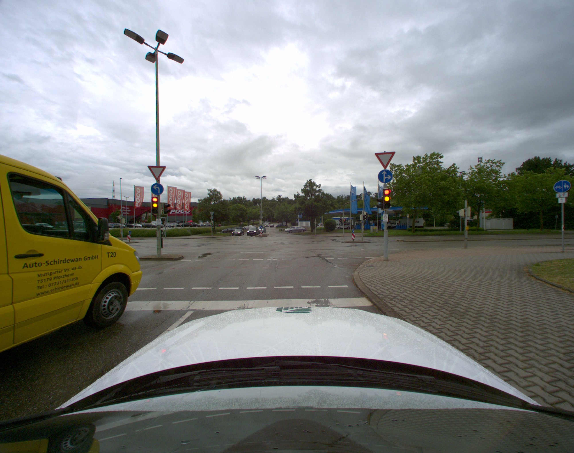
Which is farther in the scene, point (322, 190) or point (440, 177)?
point (322, 190)

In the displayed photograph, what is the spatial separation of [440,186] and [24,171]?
3629cm

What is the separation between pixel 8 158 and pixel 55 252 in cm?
107

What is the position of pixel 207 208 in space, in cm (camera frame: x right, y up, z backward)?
(-1650, 335, -4222)

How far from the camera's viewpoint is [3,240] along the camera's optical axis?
2.08 metres

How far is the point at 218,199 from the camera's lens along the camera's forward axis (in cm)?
4422

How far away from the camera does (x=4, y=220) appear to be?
6.94ft

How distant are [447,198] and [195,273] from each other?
3313 centimetres

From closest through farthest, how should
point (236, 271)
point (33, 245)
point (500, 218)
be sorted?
1. point (33, 245)
2. point (236, 271)
3. point (500, 218)

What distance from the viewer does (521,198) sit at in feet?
112

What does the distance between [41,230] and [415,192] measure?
37.5 meters

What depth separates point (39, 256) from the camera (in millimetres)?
2400

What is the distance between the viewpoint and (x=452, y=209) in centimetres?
3458

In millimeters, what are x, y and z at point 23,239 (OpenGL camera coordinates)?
(-2786, -147, -2234)

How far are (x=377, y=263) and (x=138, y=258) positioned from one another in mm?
7637

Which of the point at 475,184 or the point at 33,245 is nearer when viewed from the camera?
the point at 33,245

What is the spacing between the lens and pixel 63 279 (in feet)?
8.64

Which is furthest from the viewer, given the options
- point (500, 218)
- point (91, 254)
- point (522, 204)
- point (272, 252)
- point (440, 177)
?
point (500, 218)

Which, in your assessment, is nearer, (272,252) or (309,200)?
(272,252)

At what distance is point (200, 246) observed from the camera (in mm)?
17978

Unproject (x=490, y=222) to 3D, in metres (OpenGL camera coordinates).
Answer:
(47.37, 0.63, -51.00)

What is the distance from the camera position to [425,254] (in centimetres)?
1029

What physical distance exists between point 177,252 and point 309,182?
117ft
